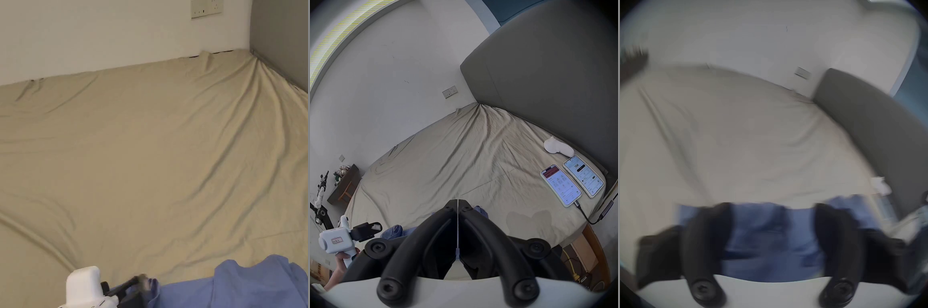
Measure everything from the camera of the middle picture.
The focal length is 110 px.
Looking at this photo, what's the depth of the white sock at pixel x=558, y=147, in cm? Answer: 33.3 centimeters
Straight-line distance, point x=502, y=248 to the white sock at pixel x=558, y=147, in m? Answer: 0.445 meters
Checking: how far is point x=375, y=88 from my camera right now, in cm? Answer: 99.0 centimeters
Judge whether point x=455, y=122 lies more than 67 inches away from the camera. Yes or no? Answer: no
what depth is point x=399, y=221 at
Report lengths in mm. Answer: 403 millimeters
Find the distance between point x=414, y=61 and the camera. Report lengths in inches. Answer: 38.4 inches
